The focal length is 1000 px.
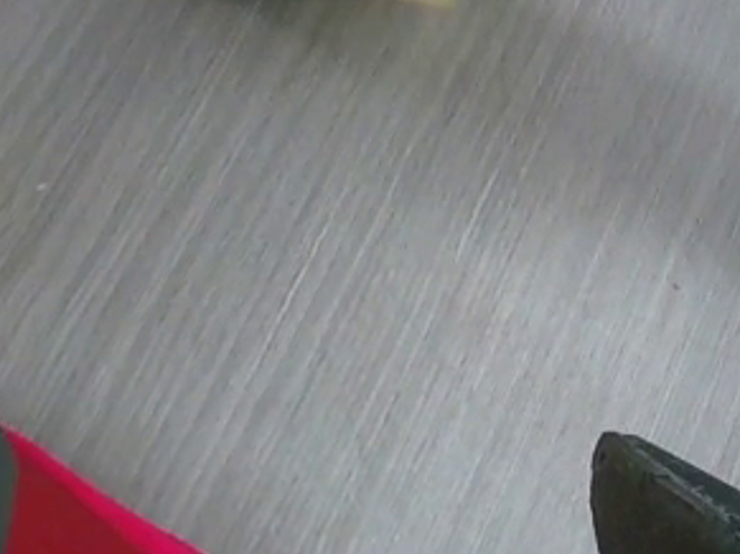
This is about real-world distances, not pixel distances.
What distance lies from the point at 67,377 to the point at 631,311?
228mm

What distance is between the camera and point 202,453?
1.211ft

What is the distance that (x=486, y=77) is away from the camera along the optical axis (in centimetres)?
43.0

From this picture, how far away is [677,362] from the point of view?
41.6 centimetres

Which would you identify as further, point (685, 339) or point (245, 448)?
point (685, 339)

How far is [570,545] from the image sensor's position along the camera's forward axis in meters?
0.389

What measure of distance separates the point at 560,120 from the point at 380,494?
0.176 metres

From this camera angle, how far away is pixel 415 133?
41.7cm

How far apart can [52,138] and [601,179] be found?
226mm

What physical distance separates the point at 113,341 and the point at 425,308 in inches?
4.83

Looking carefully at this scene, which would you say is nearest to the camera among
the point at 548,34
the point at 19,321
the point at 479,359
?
the point at 19,321

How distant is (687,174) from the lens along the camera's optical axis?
17.24 inches

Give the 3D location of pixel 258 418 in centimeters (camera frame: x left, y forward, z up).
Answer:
(4.3, 37.6, -5.4)

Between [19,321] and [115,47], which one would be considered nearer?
[19,321]

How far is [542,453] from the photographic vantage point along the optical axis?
0.395 m

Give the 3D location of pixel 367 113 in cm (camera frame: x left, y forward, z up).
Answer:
(0.1, 41.5, 6.7)

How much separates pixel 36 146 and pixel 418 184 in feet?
0.499

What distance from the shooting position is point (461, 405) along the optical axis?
1.291ft

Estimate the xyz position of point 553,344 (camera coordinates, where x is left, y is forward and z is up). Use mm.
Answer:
(-74, 407, -28)

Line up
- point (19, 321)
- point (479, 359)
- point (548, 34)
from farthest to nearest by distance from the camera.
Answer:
1. point (548, 34)
2. point (479, 359)
3. point (19, 321)

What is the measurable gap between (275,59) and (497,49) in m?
0.095

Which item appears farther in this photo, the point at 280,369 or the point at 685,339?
the point at 685,339

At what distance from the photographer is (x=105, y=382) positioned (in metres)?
0.369
